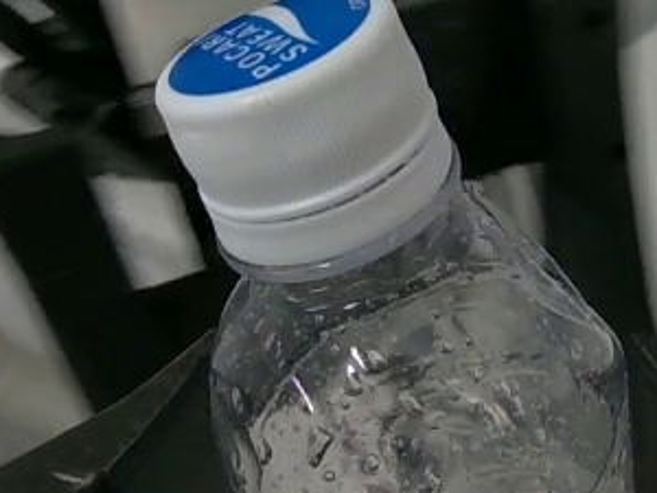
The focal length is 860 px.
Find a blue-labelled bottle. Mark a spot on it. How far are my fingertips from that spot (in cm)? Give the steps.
Where the fingertips would meet: pixel (430, 352), depth ≈ 14.9 cm
Blue-labelled bottle: pixel (419, 384), depth ≈ 11.3 cm
Ahead = object depth - fingertip depth = 11.3 - 14.9 = -3.6 cm
Right of the fingertips ≈ -0.1 cm
Down from the fingertips ≈ -0.1 cm
Straight-line distance = sqrt(ahead^2 + right^2 + down^2) = sqrt((-3.6)^2 + (-0.1)^2 + (-0.1)^2) = 3.6 cm
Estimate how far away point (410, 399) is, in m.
0.113
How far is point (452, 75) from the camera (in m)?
0.197
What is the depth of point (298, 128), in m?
0.103
